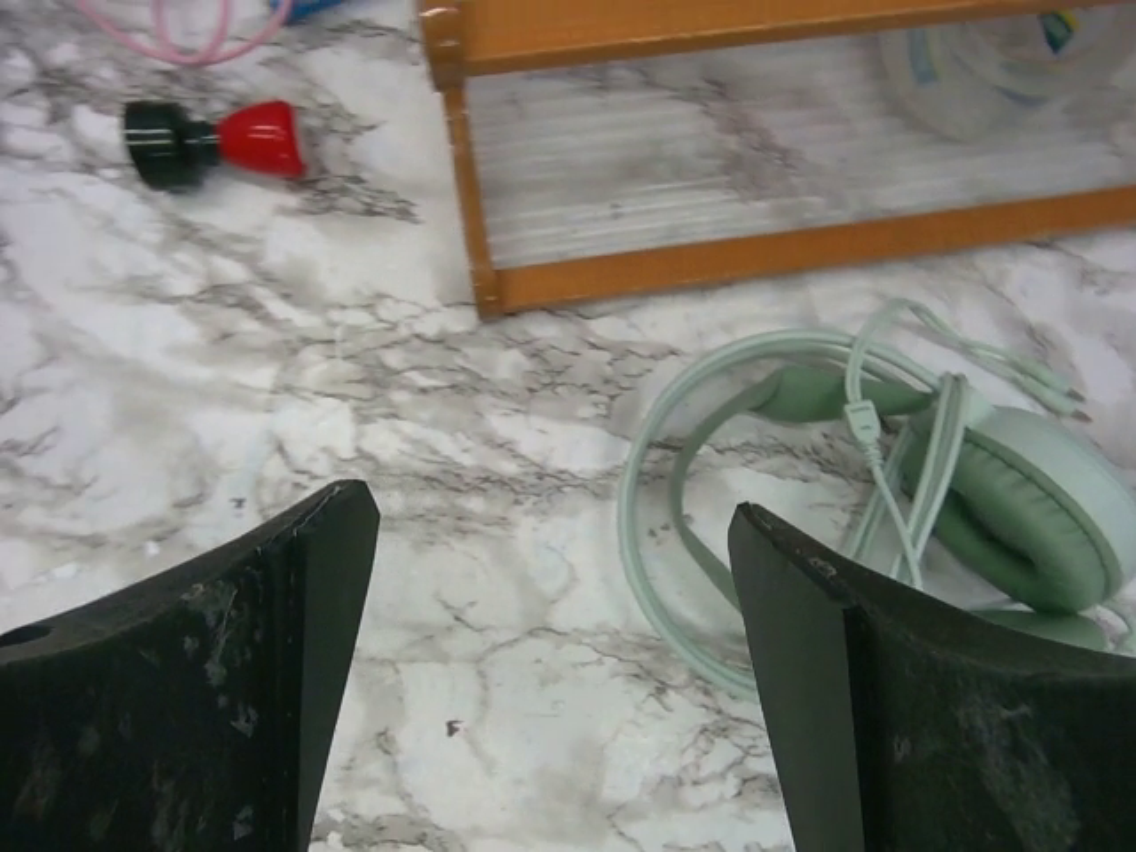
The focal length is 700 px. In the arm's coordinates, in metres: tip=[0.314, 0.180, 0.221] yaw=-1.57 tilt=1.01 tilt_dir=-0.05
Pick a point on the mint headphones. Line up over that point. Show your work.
Mint headphones: pixel (1016, 496)
Going straight down, the gripper lands at: (535, 524)
Offset right in the image ≈ 0.202 m
Offset up in the image ≈ 0.010 m
Image right, in the arm's axes = (cos(yaw), sin(yaw)) = (cos(-1.57), sin(-1.57)) = (0.001, -1.000)
Image up, in the arm's axes = (-sin(yaw), cos(yaw)) = (1.000, 0.001)
Move = offset right × image right + offset up × image up = 0.202 × (0.001, -1.000) + 0.010 × (1.000, 0.001) = (0.010, -0.202) m
Goal = tip + move = (0.314, 0.180) + (0.010, -0.202) = (0.324, -0.022) m
Distance to move = √(0.010² + (-0.202)²) = 0.202 m
Lined up already (within 0.02 m)? 0.202 ≥ 0.02, so no
